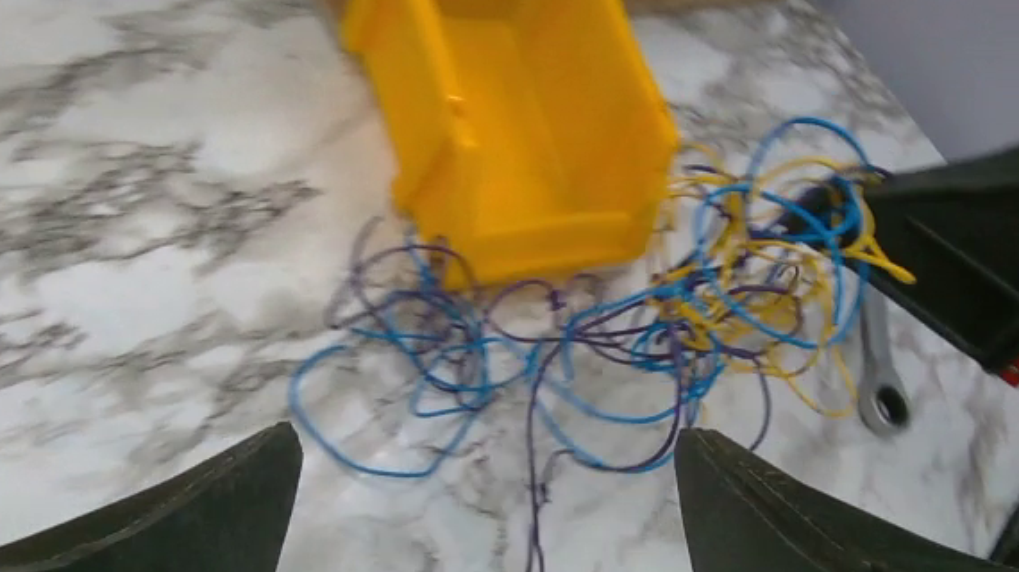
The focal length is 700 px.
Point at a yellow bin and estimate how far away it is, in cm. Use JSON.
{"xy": [530, 124], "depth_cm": 39.9}
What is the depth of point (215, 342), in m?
0.28
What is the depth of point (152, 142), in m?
0.30
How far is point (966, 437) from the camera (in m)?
0.47
